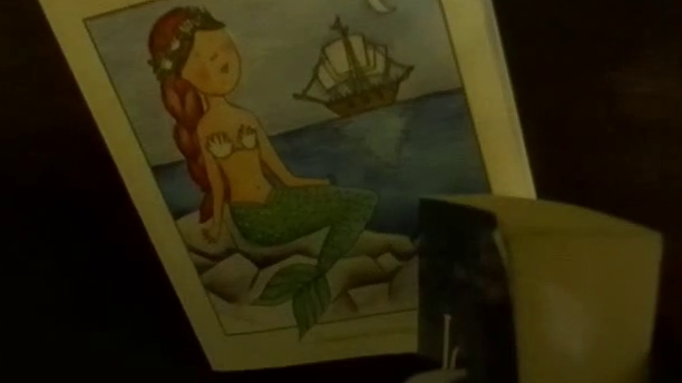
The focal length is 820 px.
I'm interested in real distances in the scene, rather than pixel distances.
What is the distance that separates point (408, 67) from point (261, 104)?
48mm

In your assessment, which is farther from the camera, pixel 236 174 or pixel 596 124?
pixel 236 174

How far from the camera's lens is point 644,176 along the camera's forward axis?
0.241 meters

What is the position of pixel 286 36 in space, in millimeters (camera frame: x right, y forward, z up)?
(-15, 247, 45)

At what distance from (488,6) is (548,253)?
10.7 centimetres

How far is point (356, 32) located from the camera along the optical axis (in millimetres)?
240

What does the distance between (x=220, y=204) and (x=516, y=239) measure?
0.485 ft

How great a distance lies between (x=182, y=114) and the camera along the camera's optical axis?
0.872ft

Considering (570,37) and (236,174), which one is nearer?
(570,37)

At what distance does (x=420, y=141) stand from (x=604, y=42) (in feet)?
0.198

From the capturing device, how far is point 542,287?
0.143 m

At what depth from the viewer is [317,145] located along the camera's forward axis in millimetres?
258

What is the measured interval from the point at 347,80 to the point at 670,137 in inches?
3.79

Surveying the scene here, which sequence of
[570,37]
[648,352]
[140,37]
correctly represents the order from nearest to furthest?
[648,352] < [570,37] < [140,37]

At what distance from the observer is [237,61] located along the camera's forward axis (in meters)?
0.254

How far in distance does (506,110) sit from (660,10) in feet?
0.164

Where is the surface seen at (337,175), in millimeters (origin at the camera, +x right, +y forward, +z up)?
(-1, 260, 5)

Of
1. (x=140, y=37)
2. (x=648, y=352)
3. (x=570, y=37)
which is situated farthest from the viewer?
(x=140, y=37)

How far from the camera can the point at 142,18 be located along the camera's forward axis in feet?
0.843

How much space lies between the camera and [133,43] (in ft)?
0.858

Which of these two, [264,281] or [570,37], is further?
[264,281]

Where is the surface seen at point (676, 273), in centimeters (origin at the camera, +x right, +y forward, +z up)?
(10.7, 25.1, -2.6)

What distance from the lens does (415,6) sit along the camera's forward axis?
23.3 centimetres
